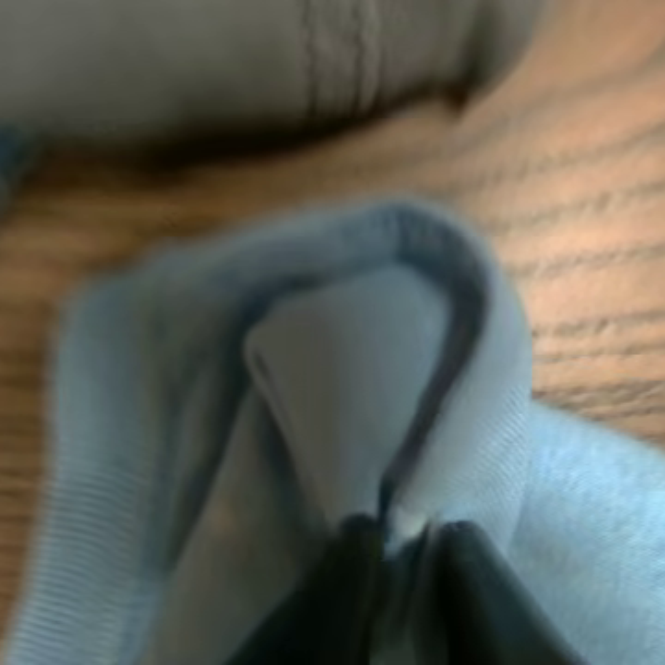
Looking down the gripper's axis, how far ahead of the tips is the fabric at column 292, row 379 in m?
0.021m

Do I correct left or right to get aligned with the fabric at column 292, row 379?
left

